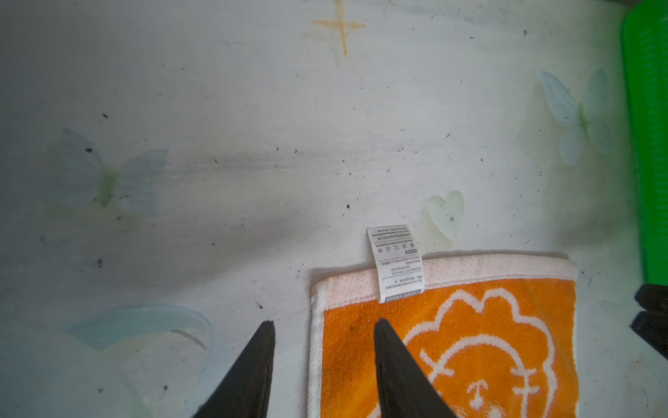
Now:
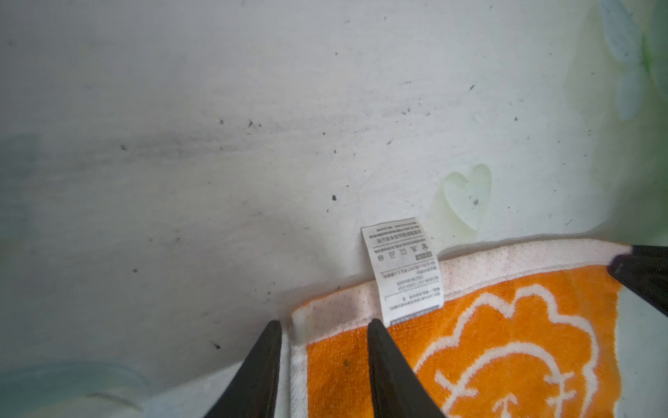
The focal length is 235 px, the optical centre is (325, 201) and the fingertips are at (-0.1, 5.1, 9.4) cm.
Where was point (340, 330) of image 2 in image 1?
[348, 302]
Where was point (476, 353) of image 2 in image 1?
[453, 339]
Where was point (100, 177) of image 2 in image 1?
[199, 179]
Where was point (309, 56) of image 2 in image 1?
[336, 109]
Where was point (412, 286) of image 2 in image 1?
[402, 272]
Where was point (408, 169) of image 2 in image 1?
[401, 190]
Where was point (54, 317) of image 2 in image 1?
[159, 270]
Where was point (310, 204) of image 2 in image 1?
[332, 210]
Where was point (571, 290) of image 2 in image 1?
[529, 295]
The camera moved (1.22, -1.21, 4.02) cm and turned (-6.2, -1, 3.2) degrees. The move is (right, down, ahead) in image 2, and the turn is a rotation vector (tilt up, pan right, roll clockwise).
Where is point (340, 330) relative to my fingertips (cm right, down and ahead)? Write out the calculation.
Same point in image 1: (348, 302)
Lens distortion: small
Corrected for the turn = (348, 302) rotated by (6.2, 1, -3.2) degrees = (356, 272)
Shift in y = 272 − 330 = -58 px
Pixels from centre = 272 − 201 = 71 px
Depth = (focal length × move down − pixels from centre × move ahead) ÷ shift = (235 × (-1.21) − 71 × 4.02) ÷ (-58) = (-284.35 − 285.42) ÷ (-58) = -569.77 ÷ (-58) = 9.8 cm
Right of the camera ≈ 0.6 cm
Down from the camera ≈ 5.0 cm
Offset = (right, down, depth) − fingertips = (0.6, 5.0, 9.8) − (-0.1, 5.1, 9.4) = (0.7, -0.1, 0.4) cm
Between the fingers? yes
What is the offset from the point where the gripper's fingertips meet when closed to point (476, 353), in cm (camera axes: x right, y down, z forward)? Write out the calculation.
Same point in image 1: (453, 339)
Lens distortion: small
Corrected for the turn = (453, 339) rotated by (6.2, 1, -3.2) degrees = (458, 301)
Shift in y = 301 − 353 = -52 px
Pixels from centre = 301 − 201 = 100 px
Depth = (focal length × move down − pixels from centre × move ahead) ÷ shift = (235 × (-1.21) − 100 × 4.02) ÷ (-52) = (-284.35 − 402) ÷ (-52) = -686.35 ÷ (-52) = 13.2 cm
Right of the camera ≈ 8.5 cm
Down from the camera ≈ 8.0 cm
Offset = (right, down, depth) − fingertips = (8.5, 8.0, 13.2) − (-0.1, 5.1, 9.4) = (8.6, 2.9, 3.8) cm
Between the fingers? no
